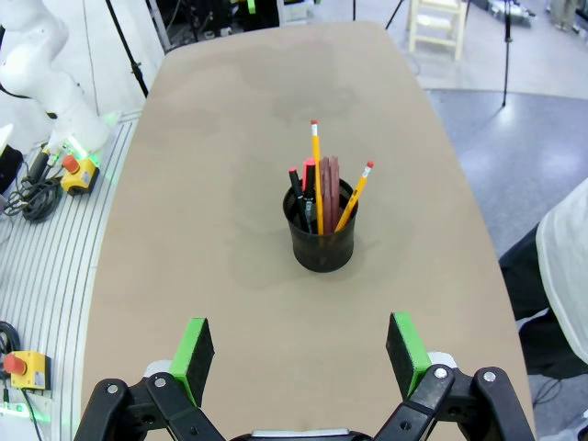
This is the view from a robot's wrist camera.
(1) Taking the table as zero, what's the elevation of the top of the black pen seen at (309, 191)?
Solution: Approx. 4.6 inches
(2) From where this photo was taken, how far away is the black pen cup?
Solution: Approx. 15.3 inches
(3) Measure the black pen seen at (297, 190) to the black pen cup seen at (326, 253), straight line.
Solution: Approx. 3.2 inches
